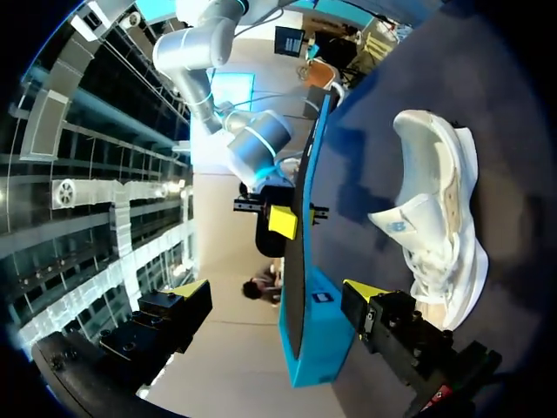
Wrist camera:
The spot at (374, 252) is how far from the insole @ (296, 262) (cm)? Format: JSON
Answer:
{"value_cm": 30.7}
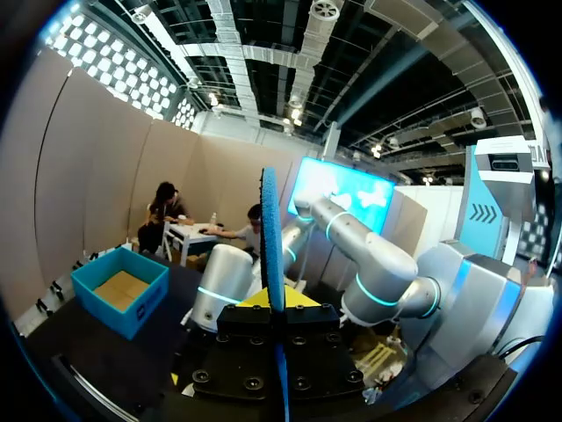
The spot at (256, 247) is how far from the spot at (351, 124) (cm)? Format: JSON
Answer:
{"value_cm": 561.2}
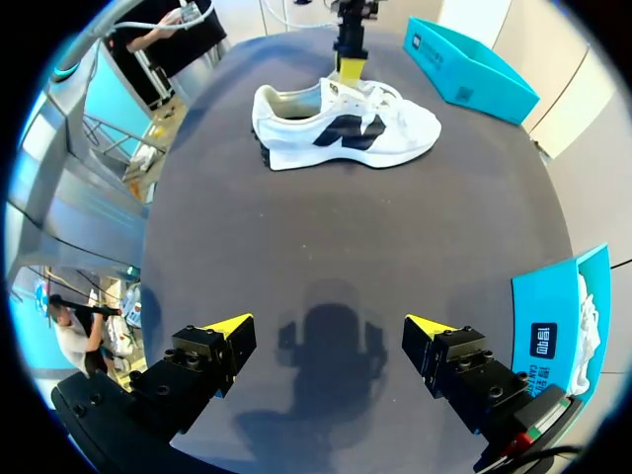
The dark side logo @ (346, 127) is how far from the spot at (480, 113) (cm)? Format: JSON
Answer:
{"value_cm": 43.0}
